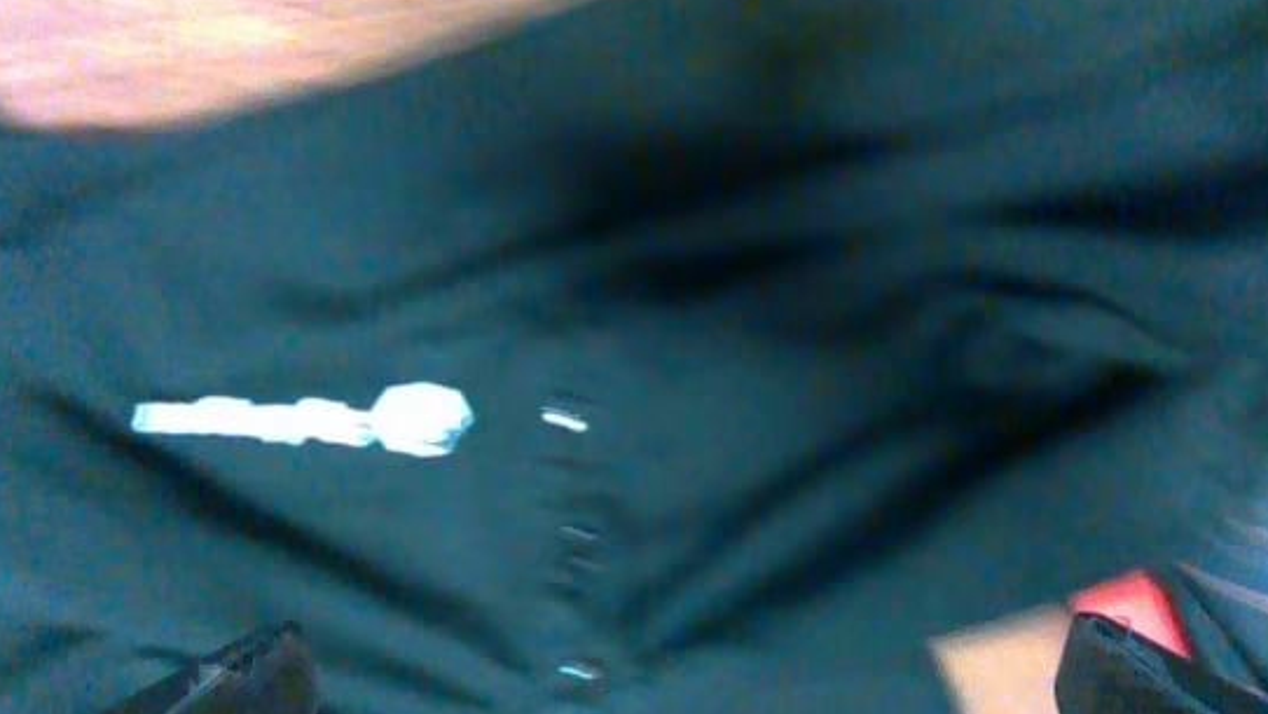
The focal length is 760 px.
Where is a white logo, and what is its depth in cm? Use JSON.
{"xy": [417, 420], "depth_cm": 24.6}
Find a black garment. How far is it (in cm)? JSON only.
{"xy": [922, 251], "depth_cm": 25.6}
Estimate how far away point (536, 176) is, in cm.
25.1
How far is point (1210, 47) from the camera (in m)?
0.254
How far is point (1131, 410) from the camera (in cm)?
23.8
